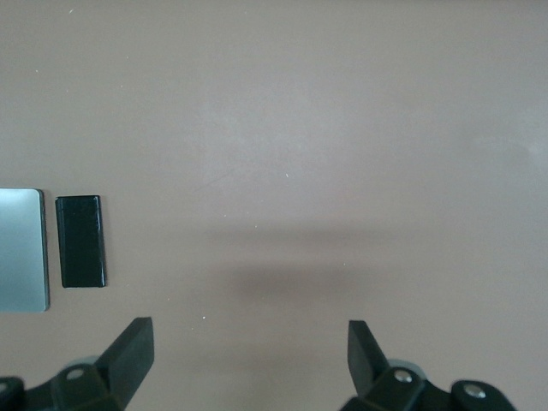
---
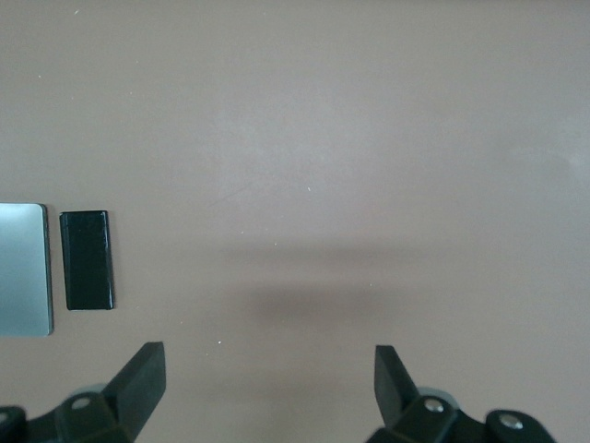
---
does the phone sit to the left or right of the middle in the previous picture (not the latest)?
Left
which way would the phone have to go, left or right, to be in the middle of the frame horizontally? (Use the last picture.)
Right
